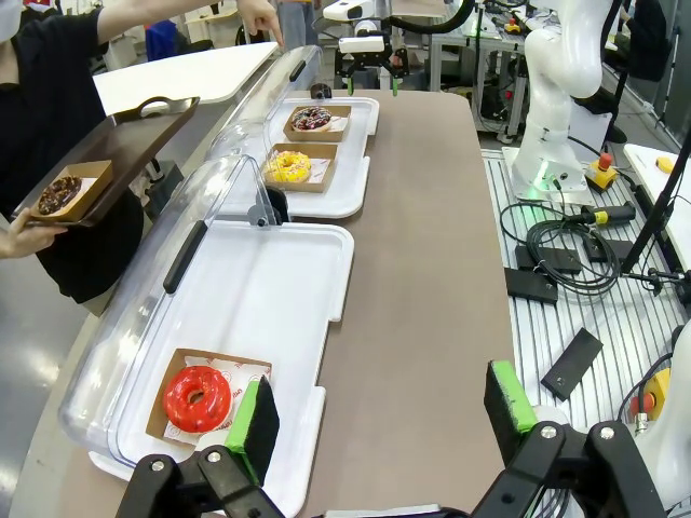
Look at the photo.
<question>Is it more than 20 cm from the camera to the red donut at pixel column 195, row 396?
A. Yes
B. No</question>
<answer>A. Yes</answer>
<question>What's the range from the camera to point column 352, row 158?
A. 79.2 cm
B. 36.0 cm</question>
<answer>A. 79.2 cm</answer>
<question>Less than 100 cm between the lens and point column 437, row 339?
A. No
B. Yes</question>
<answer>B. Yes</answer>
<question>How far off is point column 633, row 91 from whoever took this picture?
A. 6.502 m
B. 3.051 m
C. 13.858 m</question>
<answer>B. 3.051 m</answer>
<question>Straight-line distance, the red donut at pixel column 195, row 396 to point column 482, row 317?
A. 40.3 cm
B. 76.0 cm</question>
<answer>A. 40.3 cm</answer>
